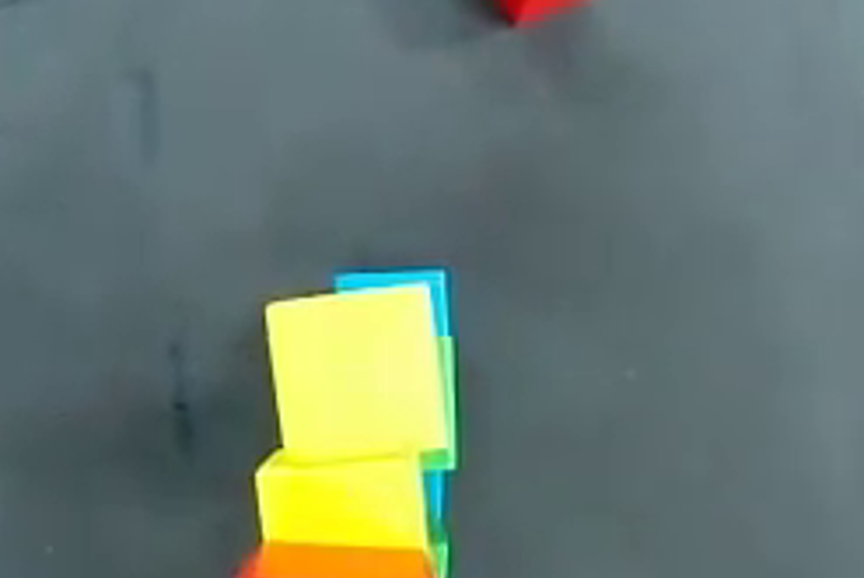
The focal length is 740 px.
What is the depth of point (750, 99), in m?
0.218
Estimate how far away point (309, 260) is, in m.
0.222
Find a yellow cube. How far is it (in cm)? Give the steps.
Position in the image: (355, 355)
Endpoints: (346, 295), (368, 458)
Apparent size = √((368 − 346)² + (458 − 295)²) = 164 px
Real size ≈ 3.0 cm
Depth = focal length × real size ÷ apparent size = 740 × 3.0 ÷ 164 = 13.5 cm
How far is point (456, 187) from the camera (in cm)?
22.1
